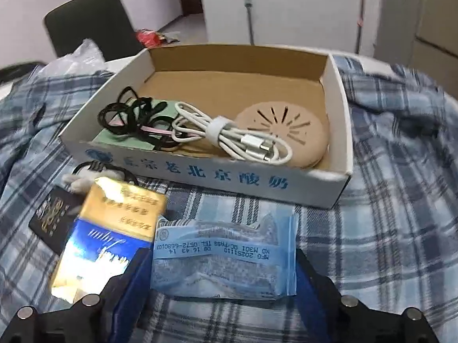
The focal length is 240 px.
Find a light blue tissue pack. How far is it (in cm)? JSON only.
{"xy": [199, 259], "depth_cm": 12.5}
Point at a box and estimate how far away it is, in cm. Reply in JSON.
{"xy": [221, 79], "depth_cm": 27.6}
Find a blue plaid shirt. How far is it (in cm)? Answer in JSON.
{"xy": [423, 229], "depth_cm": 13.5}
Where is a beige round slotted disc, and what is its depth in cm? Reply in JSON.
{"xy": [291, 122], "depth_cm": 19.8}
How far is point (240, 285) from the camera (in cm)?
11.9
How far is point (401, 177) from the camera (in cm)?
17.0
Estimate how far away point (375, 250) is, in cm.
13.5
